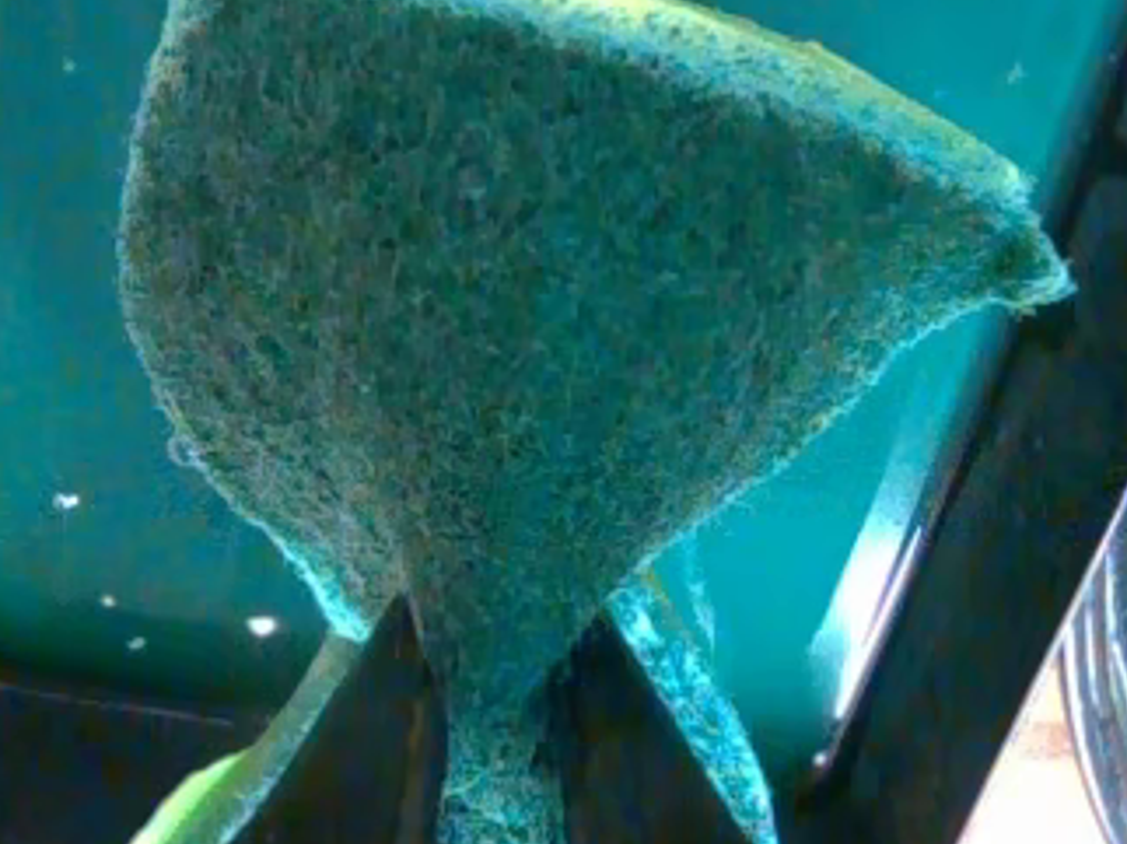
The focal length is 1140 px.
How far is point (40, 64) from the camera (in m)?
0.173
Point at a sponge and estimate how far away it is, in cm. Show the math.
Pixel: (551, 232)
Opposite edges: (173, 7), (719, 504)
Size in the image = √((719 - 173)² + (504 - 7)²) = 738 px
Real size ≈ 5.6 cm
Depth = focal length × real size / size in the image = 1140 × 5.6 / 738 = 8.7 cm
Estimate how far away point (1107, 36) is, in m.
0.174
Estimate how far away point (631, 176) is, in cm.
7.9
